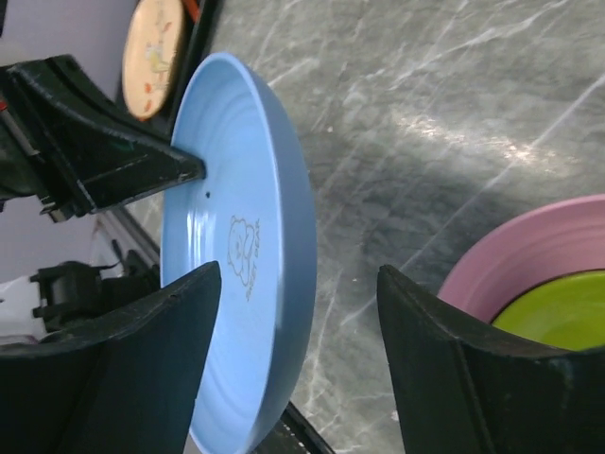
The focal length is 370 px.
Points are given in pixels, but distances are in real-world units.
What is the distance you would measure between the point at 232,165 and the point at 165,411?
0.15 m

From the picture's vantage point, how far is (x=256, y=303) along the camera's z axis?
0.615ft

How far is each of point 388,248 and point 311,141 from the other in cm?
13.2

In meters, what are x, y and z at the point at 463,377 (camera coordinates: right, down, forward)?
(0.026, 0.026, 0.063)

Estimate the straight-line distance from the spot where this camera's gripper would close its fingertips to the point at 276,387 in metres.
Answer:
0.04

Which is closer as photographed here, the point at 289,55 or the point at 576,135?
the point at 576,135

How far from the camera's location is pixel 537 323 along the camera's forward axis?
0.20 m

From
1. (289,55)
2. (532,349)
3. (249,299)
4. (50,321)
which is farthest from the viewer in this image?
(50,321)

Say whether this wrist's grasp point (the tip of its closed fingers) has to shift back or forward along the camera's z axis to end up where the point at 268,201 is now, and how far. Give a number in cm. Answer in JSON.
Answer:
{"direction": "forward", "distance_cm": 2.9}

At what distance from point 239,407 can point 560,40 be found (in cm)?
27.3

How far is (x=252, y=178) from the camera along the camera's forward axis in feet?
0.65

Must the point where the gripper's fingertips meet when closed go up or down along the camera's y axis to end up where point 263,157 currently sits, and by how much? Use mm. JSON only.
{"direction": "up", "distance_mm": 52}

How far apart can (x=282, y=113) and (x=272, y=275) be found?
0.241ft

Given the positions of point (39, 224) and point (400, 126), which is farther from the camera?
point (39, 224)

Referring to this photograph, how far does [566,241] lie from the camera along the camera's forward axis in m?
0.20

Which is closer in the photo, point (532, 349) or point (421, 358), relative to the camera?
point (532, 349)

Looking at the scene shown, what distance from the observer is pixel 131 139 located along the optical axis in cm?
24.6

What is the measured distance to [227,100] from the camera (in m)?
0.21

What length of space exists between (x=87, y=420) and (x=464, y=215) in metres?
0.24

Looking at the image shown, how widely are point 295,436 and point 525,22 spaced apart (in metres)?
0.38

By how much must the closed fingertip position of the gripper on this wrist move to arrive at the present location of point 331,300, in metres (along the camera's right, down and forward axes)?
(0.025, 0.049, 0.182)

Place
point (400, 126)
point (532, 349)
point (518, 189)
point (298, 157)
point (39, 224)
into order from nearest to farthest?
point (532, 349)
point (298, 157)
point (518, 189)
point (400, 126)
point (39, 224)

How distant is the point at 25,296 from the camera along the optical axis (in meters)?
0.45

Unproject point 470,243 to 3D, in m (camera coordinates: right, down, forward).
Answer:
(0.108, 0.012, 0.249)

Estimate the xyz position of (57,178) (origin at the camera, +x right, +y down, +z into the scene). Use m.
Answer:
(-0.171, -0.032, 0.248)

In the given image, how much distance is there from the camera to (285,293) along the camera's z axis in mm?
114

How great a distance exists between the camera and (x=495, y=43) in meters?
0.24
